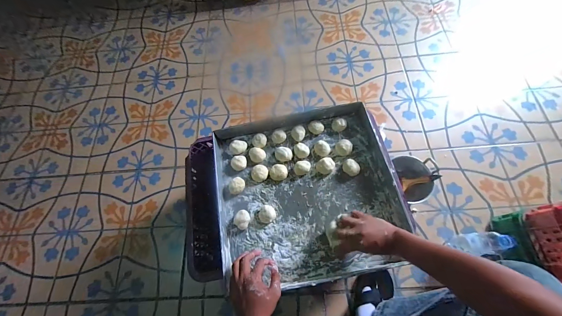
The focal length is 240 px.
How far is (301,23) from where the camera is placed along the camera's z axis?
128.3 centimetres

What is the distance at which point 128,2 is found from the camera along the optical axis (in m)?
1.487

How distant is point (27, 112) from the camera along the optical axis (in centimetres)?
117.5

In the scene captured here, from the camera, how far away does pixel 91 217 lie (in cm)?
95.5

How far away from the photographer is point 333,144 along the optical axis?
0.711 metres

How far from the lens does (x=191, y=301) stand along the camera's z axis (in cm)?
83.9

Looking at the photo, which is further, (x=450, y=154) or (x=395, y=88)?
(x=395, y=88)

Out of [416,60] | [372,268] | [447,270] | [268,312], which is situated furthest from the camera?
[416,60]

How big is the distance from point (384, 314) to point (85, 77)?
5.467 feet

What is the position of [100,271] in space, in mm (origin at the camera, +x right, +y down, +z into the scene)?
(-668, 422, 882)

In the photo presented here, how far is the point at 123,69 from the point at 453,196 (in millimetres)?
1626

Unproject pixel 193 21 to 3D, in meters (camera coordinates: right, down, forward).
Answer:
(-0.509, -0.790, 1.379)

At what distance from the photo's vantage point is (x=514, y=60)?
1127 millimetres

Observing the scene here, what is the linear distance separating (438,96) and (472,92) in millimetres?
147

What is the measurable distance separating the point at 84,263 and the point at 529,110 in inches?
74.75

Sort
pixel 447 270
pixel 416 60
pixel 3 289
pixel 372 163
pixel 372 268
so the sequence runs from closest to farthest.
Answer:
pixel 447 270
pixel 372 268
pixel 372 163
pixel 3 289
pixel 416 60

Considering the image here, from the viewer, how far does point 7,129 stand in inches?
44.65

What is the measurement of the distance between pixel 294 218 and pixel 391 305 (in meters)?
0.385

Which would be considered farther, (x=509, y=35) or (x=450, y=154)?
(x=509, y=35)

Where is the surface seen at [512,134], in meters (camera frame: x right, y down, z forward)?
(0.941, -0.095, 0.967)

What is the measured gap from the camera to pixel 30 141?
3.616ft

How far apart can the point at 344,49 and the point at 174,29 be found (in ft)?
3.161

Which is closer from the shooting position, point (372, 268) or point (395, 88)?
point (372, 268)
